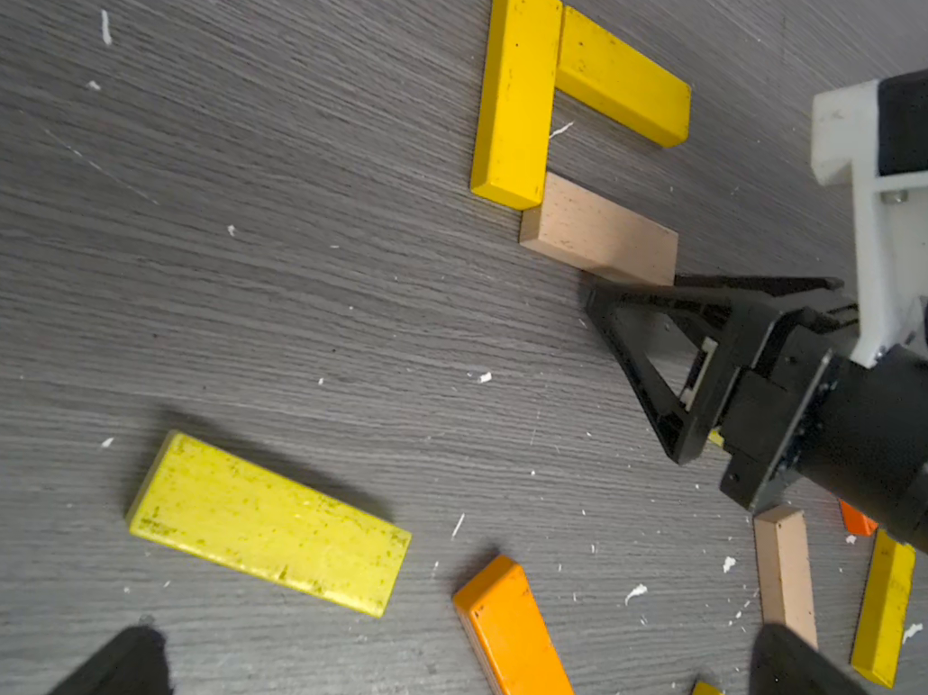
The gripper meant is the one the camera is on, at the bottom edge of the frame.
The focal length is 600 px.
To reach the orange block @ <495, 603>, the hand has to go right.
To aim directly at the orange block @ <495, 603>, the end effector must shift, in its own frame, down.
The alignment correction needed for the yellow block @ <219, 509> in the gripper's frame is 67 mm to the left and 41 mm down.
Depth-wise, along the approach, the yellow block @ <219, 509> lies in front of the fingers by 76 mm.
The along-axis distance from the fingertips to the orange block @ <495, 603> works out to 99 mm.
